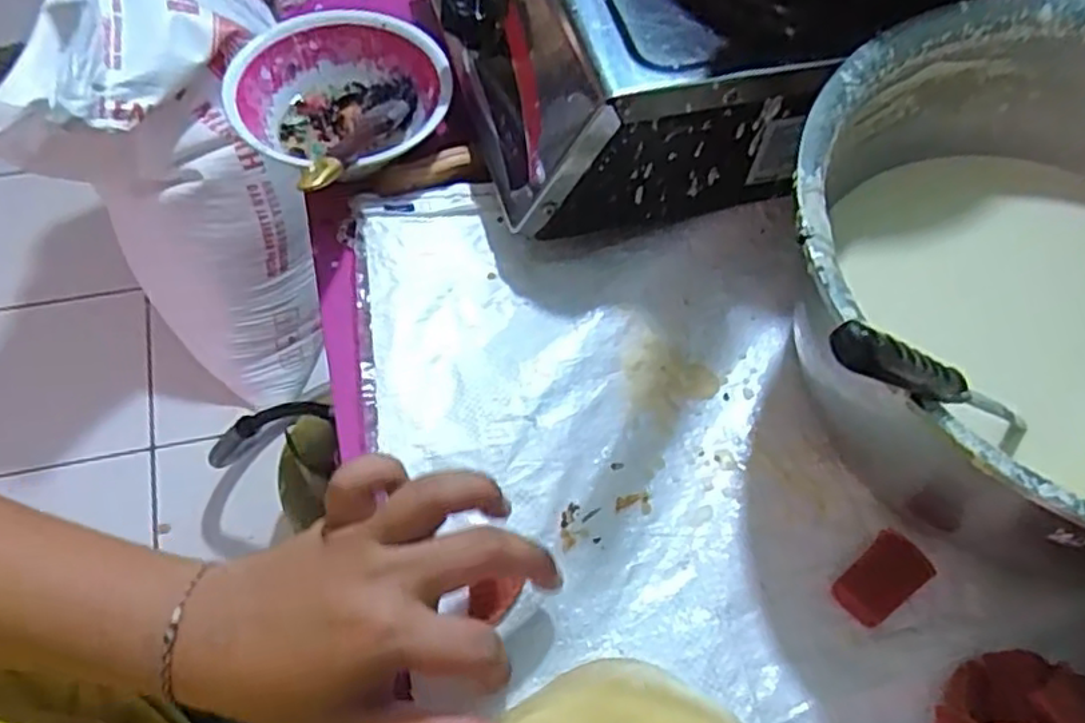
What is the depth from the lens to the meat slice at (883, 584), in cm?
38.1
